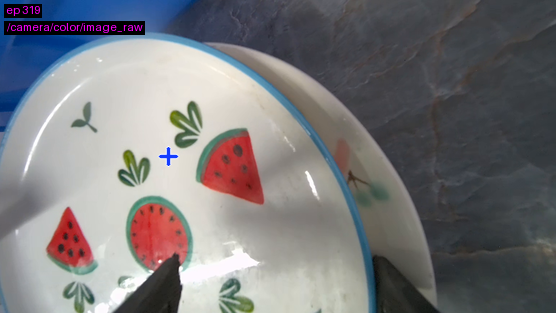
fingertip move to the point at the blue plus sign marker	left 5 cm, then up 2 cm, then forward 4 cm
